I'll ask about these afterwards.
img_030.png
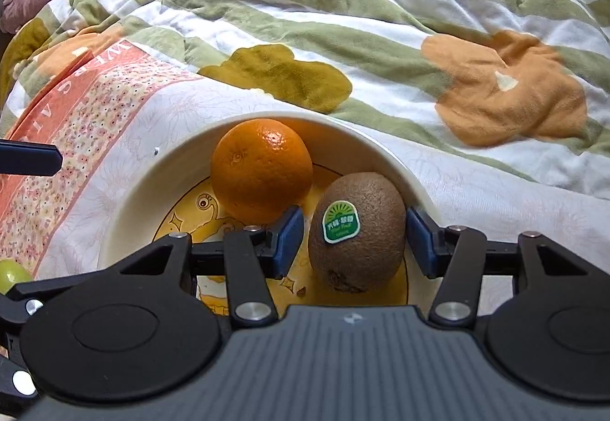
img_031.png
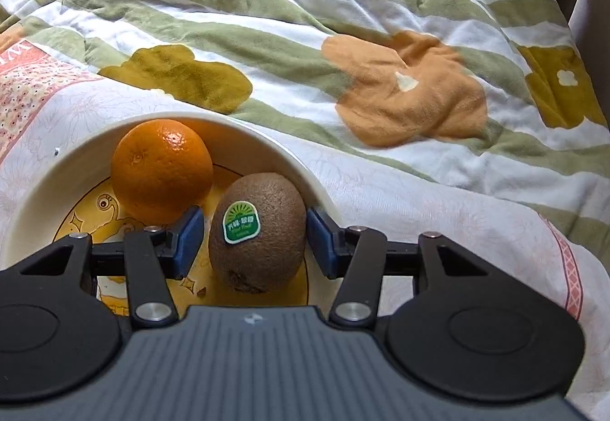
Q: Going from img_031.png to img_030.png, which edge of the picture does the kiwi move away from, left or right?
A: left
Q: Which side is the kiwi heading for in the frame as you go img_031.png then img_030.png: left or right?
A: right
